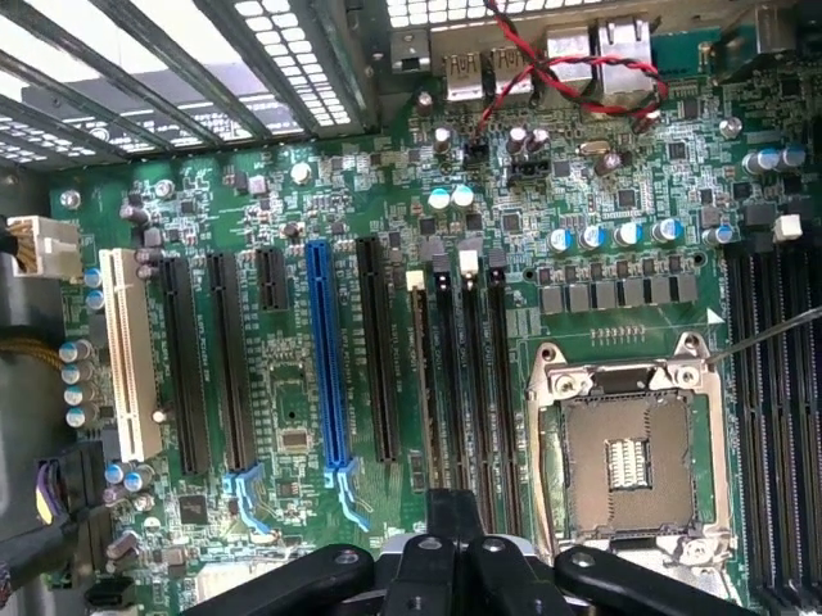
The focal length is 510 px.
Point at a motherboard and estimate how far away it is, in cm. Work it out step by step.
Position in the image: (324, 333)
Endpoints: (65, 329), (745, 317)
Apparent size = sqrt((745 - 65)^2 + (329 - 317)^2) = 680 px
True size: about 27.9 cm
Depth = focal length * true size / apparent size = 510 * 27.9 / 680 = 20.9 cm
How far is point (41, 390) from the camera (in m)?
0.207
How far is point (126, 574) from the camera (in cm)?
21.9
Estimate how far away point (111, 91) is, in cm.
15.1
